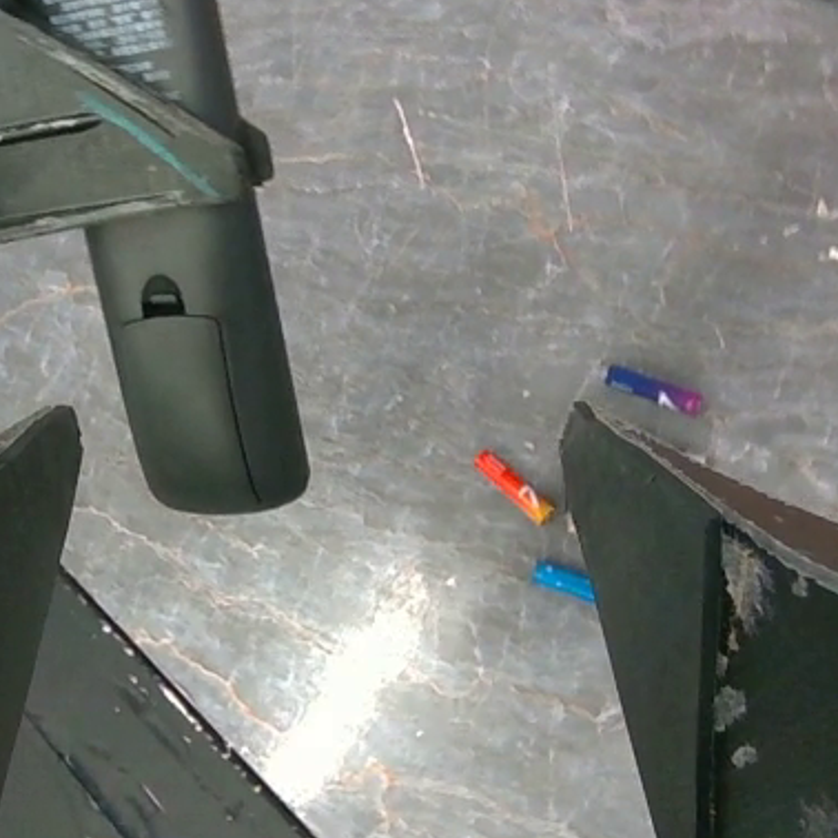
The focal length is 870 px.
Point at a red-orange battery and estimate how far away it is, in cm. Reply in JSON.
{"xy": [537, 508], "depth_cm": 39.0}
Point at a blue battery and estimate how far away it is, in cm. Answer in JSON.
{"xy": [550, 575], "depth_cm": 37.7}
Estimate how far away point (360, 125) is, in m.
0.528
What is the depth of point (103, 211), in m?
0.201
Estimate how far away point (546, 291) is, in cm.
44.2
